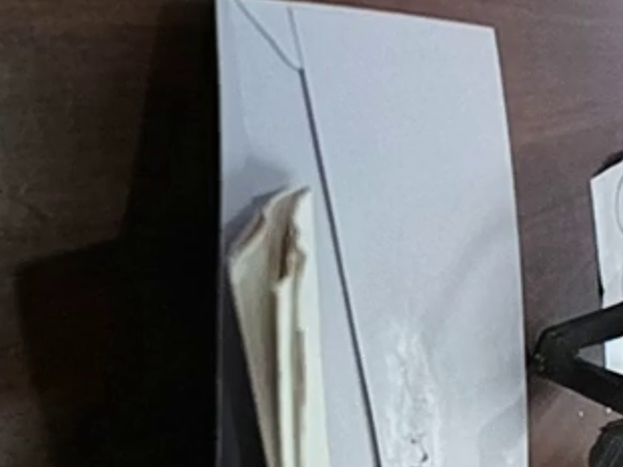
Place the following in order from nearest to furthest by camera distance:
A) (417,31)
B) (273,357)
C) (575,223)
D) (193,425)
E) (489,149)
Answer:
(273,357) → (193,425) → (417,31) → (489,149) → (575,223)

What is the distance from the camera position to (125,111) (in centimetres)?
10.8

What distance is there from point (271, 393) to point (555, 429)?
0.195 meters

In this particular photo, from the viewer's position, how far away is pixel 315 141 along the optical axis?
141 mm

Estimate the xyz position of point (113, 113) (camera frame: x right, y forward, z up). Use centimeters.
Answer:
(-3.3, 10.6, 1.9)

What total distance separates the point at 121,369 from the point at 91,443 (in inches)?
0.53

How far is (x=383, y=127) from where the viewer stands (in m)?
0.159

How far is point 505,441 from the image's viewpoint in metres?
0.211

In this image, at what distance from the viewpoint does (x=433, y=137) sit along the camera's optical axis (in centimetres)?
17.6

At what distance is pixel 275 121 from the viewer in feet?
0.433

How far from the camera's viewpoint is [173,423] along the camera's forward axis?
11.6 centimetres

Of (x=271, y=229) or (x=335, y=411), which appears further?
(x=335, y=411)

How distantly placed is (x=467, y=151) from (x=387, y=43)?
1.79 inches

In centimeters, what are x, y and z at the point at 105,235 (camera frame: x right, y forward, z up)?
(-3.3, 10.6, -0.1)

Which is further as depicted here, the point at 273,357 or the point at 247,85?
the point at 247,85

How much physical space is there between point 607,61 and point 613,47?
1.6 cm

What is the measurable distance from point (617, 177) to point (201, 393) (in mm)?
247

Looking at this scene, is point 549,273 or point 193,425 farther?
point 549,273

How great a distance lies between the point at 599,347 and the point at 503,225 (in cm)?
11.6

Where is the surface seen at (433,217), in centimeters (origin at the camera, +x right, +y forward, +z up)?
(3.2, 17.5, 0.4)

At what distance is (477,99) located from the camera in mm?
195

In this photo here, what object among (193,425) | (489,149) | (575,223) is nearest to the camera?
(193,425)

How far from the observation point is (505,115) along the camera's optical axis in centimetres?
21.1
